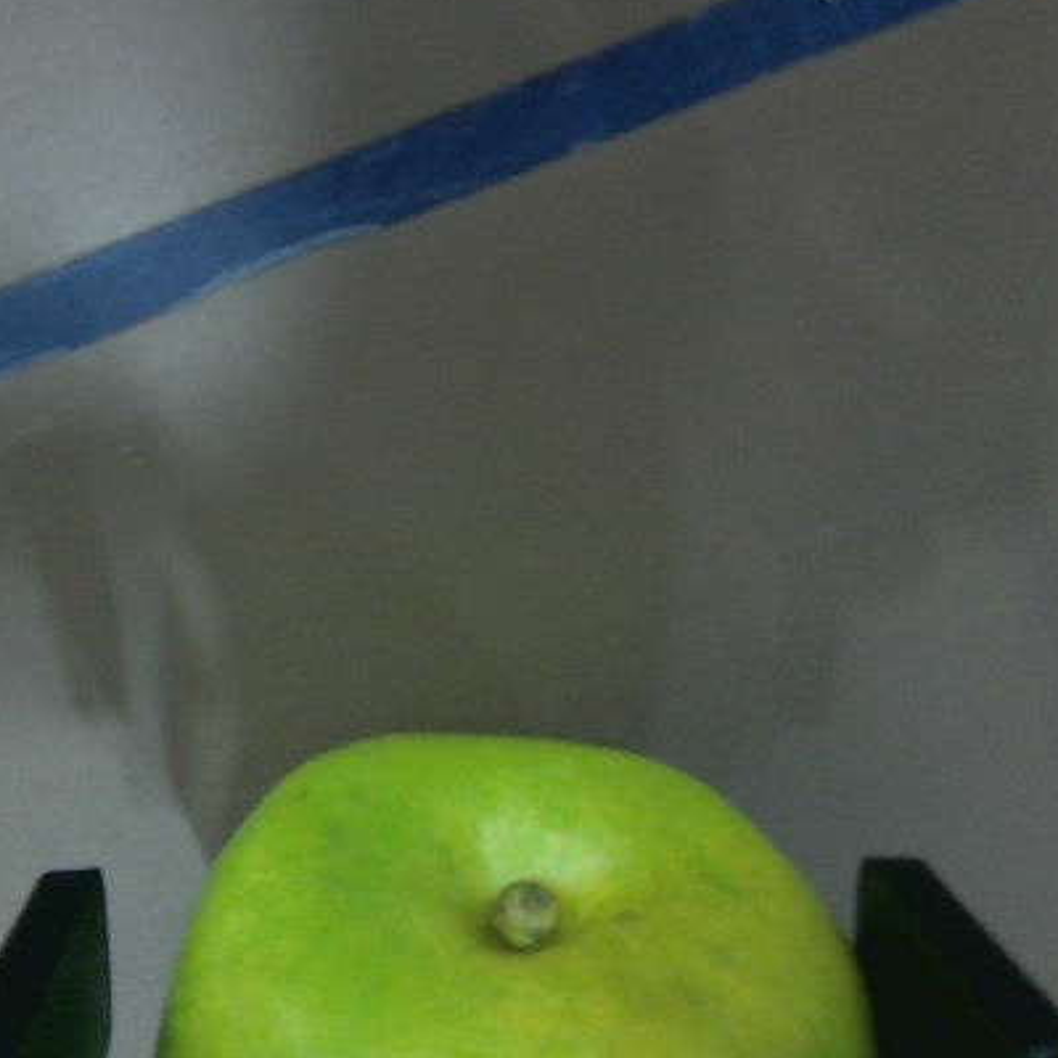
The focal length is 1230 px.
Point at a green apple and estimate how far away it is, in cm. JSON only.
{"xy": [443, 908], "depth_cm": 12.8}
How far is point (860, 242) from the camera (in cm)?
15.7
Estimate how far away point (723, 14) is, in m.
0.145
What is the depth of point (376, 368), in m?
0.158
